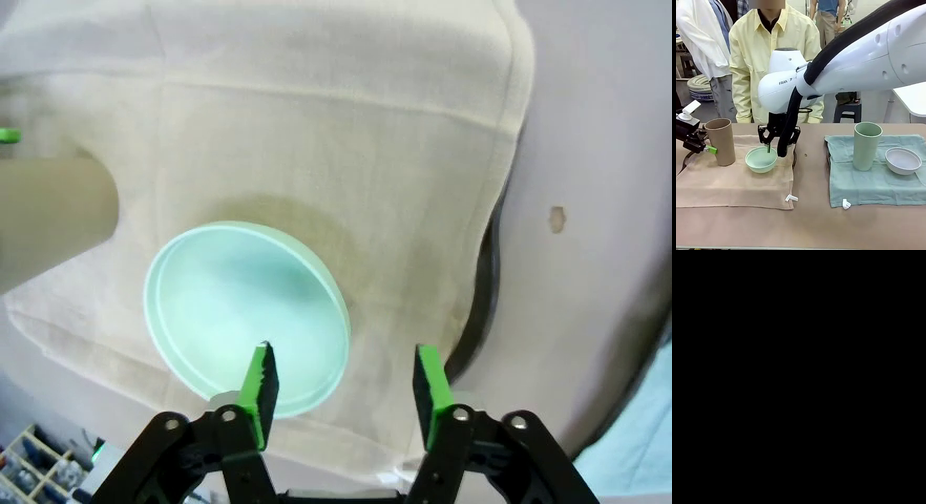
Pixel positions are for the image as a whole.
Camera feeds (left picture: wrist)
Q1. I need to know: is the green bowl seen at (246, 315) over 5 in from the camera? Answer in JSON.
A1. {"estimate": true}

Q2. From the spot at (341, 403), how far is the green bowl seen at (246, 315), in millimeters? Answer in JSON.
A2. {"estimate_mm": 92}

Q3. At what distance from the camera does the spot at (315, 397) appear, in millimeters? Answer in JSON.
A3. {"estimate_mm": 196}

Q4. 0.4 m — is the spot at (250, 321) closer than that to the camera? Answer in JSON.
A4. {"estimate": true}

